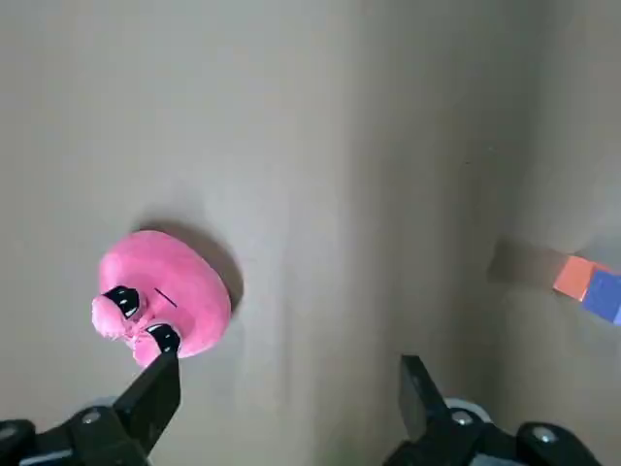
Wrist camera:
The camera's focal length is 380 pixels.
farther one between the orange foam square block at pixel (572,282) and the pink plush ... orange foam square block
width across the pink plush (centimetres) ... 19.2
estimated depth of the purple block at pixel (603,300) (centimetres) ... 51.5
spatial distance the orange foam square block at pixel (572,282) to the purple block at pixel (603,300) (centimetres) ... 6.2
